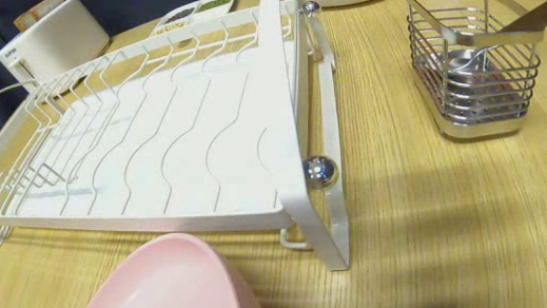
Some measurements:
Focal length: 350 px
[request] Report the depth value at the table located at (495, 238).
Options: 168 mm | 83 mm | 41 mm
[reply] 168 mm
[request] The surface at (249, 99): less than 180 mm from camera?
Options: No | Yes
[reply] No
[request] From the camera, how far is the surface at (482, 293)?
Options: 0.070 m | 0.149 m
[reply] 0.149 m
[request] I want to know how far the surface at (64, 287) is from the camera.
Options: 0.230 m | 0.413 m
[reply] 0.230 m
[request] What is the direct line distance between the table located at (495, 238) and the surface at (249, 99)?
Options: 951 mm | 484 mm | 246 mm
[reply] 246 mm
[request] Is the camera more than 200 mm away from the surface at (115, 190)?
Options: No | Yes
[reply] Yes
